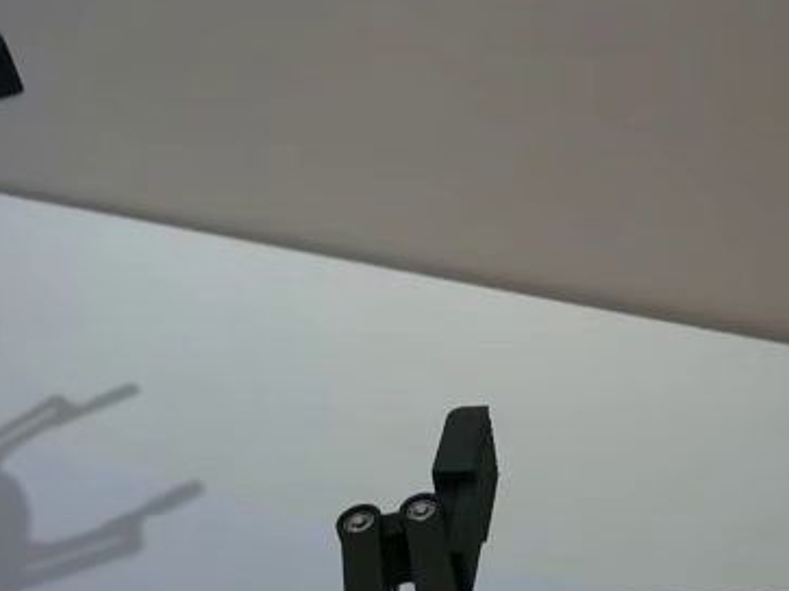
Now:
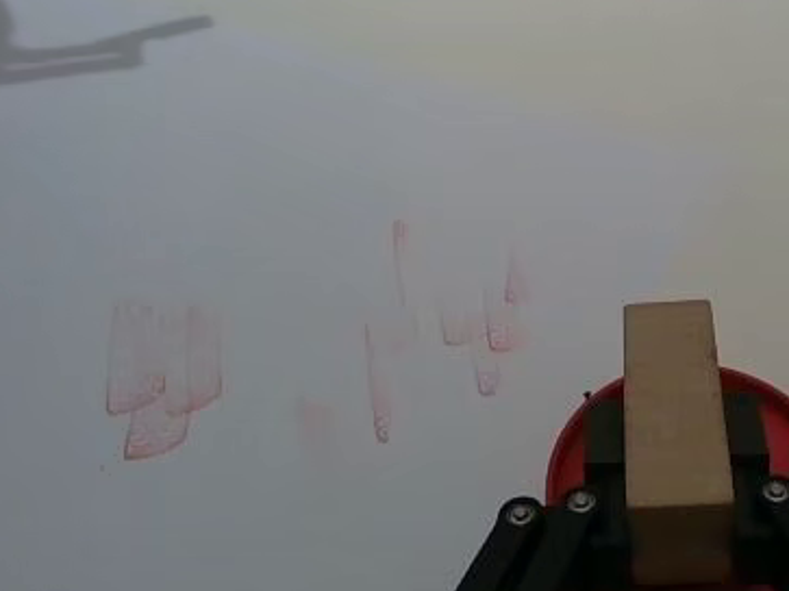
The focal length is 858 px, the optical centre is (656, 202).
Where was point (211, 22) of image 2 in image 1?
[203, 488]
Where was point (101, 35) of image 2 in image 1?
[105, 519]
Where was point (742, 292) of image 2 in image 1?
out of view
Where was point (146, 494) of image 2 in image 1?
out of view
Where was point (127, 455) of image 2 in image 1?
out of view
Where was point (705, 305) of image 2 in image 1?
out of view
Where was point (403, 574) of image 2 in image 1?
out of view
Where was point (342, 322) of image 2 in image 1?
out of view
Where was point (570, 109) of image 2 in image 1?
[512, 555]
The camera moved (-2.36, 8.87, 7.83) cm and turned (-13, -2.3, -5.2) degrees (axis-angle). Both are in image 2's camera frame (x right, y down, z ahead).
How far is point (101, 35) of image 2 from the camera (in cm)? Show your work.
Same point in image 1: (105, 519)
Lens distortion: too large to triangulate
Depth ≈ 30.7 cm
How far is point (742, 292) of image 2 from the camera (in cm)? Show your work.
Same point in image 1: out of view, so can't triangulate
Depth ≈ 24.0 cm
